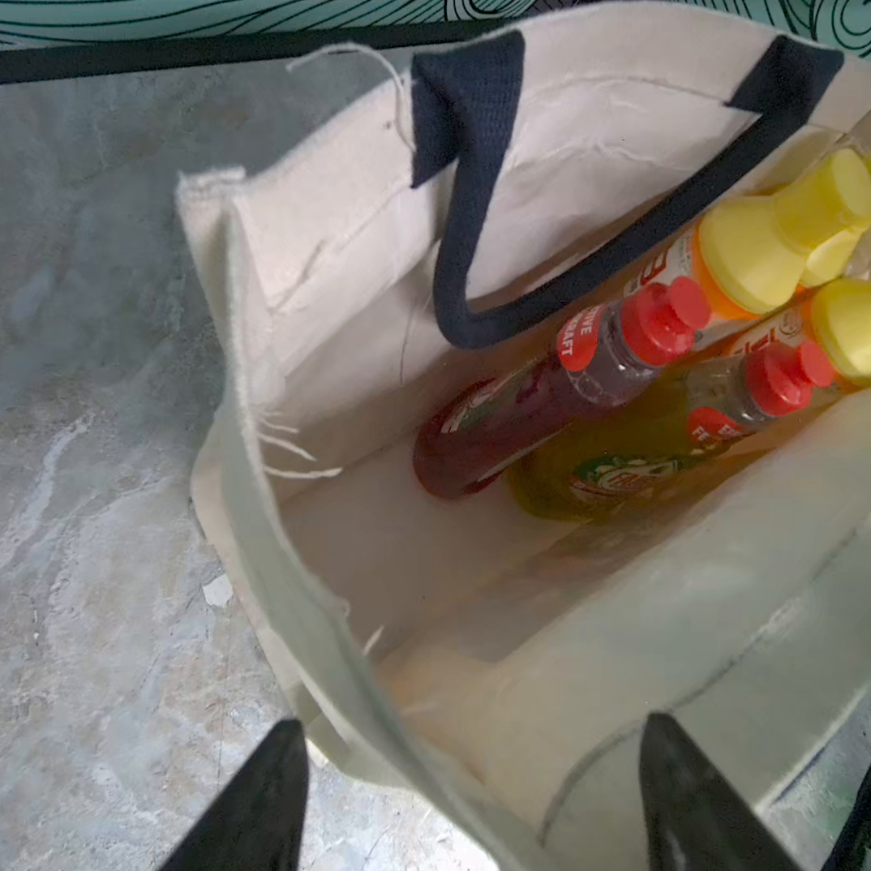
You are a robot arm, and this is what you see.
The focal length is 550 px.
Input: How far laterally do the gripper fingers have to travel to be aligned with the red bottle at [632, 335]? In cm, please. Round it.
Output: right by 6 cm
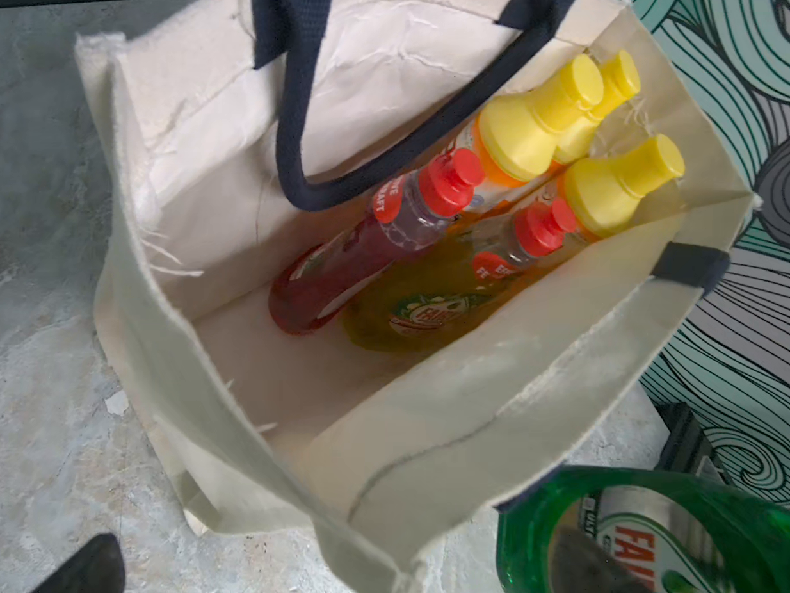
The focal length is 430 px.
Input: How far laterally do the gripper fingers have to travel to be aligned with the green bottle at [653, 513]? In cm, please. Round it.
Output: right by 16 cm
